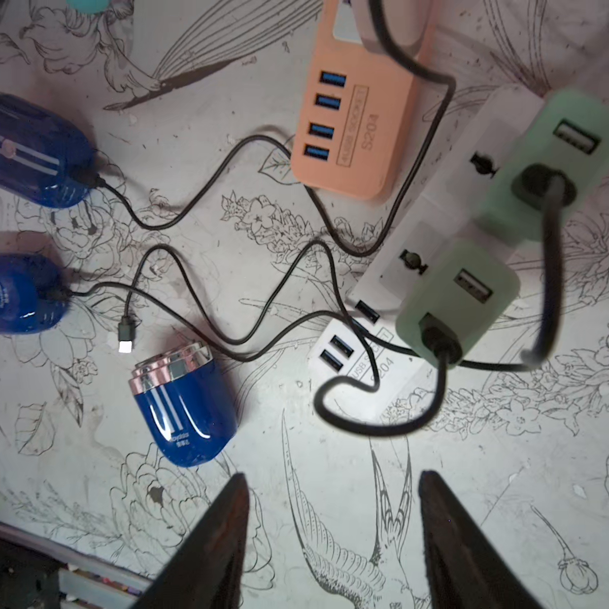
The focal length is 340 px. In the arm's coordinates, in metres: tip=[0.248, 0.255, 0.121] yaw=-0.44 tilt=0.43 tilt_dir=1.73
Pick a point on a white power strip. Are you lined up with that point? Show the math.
White power strip: at (440, 211)
Going straight down, the gripper lands at: (375, 387)
Gap right in the picture ≈ 0.028 m
Gap up in the picture ≈ 0.081 m
Picture right, in the arm's axes = (cos(yaw), sin(yaw)) = (cos(-0.44), sin(-0.44)) = (0.905, -0.426)
Picture up, in the arm's axes = (-sin(yaw), cos(yaw)) = (0.426, 0.905)
Move = gap right × picture right + gap up × picture up = 0.028 × (0.905, -0.426) + 0.081 × (0.426, 0.905) = (0.060, 0.061) m
Goal = tip + move = (0.248, 0.255) + (0.060, 0.061) = (0.308, 0.316) m
Length of the move = √(0.060² + 0.061²) = 0.086 m
Lined up (within 0.02 m)? 0.086 ≥ 0.02, so no
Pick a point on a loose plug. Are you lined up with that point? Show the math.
Loose plug: at (127, 338)
Going straight down, the gripper lands at: (375, 387)
Gap right in the picture ≈ -0.179 m
Gap up in the picture ≈ 0.006 m
Picture right, in the arm's axes = (cos(yaw), sin(yaw)) = (cos(-0.44), sin(-0.44)) = (0.905, -0.426)
Picture up, in the arm's axes = (-sin(yaw), cos(yaw)) = (0.426, 0.905)
Move = gap right × picture right + gap up × picture up = -0.179 × (0.905, -0.426) + 0.006 × (0.426, 0.905) = (-0.159, 0.082) m
Goal = tip + move = (0.248, 0.255) + (-0.159, 0.082) = (0.089, 0.337) m
Length of the move = √((-0.159)² + 0.082²) = 0.179 m
Lined up (within 0.02 m)? 0.179 ≥ 0.02, so no
